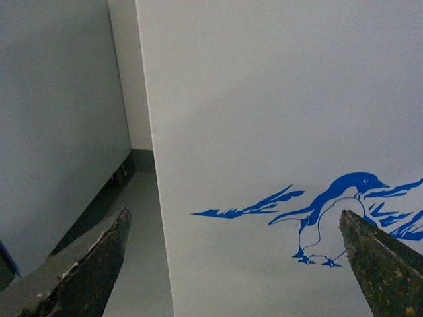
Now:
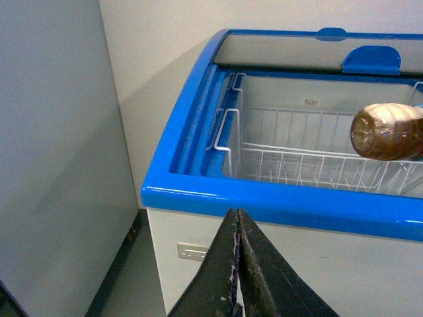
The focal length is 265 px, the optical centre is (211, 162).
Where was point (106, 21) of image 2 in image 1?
[114, 24]
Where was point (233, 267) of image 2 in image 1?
on the gripper
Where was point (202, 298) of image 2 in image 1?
on the gripper
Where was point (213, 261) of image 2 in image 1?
on the gripper
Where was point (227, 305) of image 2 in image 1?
on the gripper
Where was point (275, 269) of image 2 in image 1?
on the gripper
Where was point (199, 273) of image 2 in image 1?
on the gripper
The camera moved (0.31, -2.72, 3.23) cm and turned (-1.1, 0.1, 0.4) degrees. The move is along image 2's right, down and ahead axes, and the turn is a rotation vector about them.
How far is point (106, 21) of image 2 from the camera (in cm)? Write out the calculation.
Same point in image 1: (114, 24)
Lens distortion: small
With the camera's turn undone = (114, 24) rotated by (1.1, -0.1, -0.4) degrees = (111, 18)
Parallax in x = 111 − 106 = 5 px, too small to triangulate
Depth ≈ 70.7 cm
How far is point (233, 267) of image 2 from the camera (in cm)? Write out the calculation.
Same point in image 1: it moves with the camera, so can't triangulate
Depth ≈ 7.0 cm
